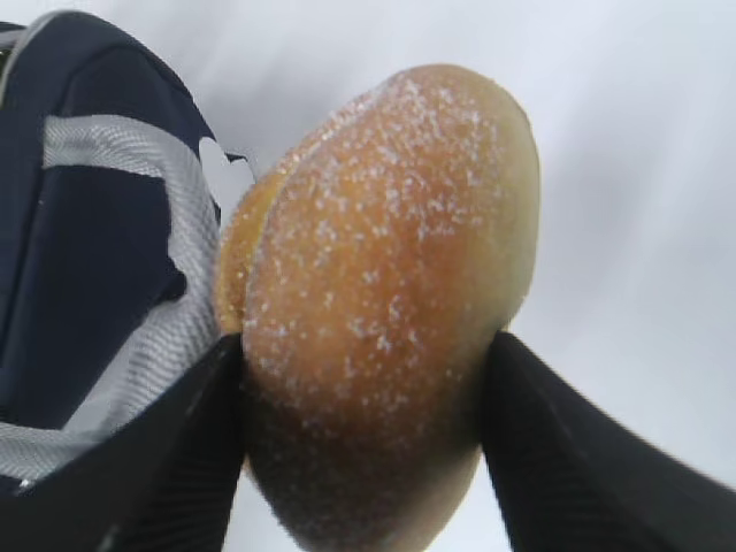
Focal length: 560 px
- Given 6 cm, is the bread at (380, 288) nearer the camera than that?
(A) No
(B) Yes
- (A)
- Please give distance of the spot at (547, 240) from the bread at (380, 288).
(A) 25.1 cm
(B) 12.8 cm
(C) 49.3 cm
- (A)
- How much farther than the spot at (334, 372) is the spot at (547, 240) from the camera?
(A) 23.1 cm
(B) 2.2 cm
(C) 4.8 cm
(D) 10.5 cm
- (A)
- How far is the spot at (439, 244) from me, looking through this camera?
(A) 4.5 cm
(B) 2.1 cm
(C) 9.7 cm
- (C)
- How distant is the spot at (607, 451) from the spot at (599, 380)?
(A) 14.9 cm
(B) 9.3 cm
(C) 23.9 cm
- (C)
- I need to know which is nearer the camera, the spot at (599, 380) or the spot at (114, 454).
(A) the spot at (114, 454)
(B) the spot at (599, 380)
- (A)
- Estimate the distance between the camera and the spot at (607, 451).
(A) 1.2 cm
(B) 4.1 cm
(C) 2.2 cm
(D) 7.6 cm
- (D)
